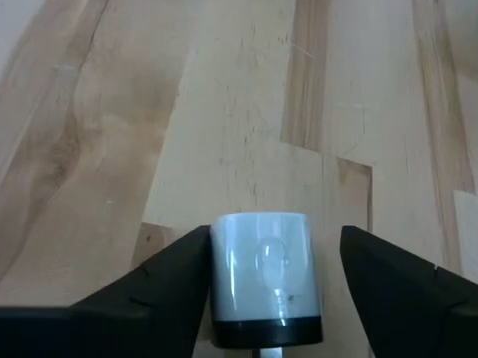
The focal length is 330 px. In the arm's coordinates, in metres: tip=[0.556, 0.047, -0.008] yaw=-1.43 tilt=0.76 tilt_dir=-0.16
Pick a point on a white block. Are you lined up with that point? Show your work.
White block: at (260, 270)
Where the gripper would land if lowered vertically: (278, 237)
Offset right in the image ~ -0.012 m
Offset up in the image ~ -0.012 m
Image right, in the arm's axes = (cos(yaw), sin(yaw)) = (cos(-1.43), sin(-1.43)) = (0.140, -0.990)
Image up, in the arm's axes = (-sin(yaw), cos(yaw)) = (0.990, 0.140)
Move = offset right * image right + offset up * image up = -0.012 * (0.140, -0.990) + (-0.012) * (0.990, 0.140) = (-0.014, 0.010) m
Target = tip + move = (0.556, 0.047) + (-0.014, 0.010) = (0.542, 0.057) m
Distance to move = sqrt((-0.014)**2 + 0.010**2) = 0.017 m
Lined up (within 0.02 m)? 0.017 < 0.02, so yes
